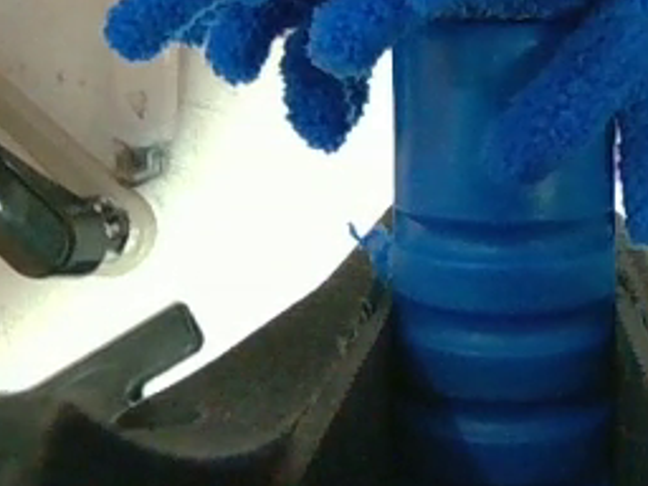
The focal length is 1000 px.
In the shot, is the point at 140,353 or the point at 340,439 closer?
the point at 340,439

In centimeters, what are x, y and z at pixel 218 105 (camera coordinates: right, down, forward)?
(-4.2, -5.7, 41.5)

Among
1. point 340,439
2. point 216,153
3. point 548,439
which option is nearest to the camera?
point 340,439

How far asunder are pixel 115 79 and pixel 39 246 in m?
0.081

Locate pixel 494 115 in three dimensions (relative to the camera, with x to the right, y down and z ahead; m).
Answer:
(0.017, -0.013, 0.100)

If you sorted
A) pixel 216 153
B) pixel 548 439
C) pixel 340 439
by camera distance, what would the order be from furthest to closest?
1. pixel 216 153
2. pixel 548 439
3. pixel 340 439

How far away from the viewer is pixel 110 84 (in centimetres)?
42.3

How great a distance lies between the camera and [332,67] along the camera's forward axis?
3.90 inches

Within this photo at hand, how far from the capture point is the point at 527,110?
0.096 metres

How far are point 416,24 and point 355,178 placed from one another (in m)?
0.310

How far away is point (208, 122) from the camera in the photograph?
41.7 centimetres

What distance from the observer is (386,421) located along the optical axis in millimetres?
100

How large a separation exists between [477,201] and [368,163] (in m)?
0.306

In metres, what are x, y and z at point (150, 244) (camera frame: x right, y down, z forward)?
(-0.068, -0.001, 0.427)

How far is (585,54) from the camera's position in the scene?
0.093 m

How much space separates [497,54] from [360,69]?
0.045ft

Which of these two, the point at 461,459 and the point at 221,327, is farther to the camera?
the point at 221,327

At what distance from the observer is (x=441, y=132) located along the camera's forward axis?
10.3cm

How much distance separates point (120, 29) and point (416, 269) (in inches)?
1.71

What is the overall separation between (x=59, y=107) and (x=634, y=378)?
37.0 cm

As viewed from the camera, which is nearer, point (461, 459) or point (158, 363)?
point (461, 459)

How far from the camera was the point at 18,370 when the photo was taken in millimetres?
448

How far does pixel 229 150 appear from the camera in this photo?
41.7cm
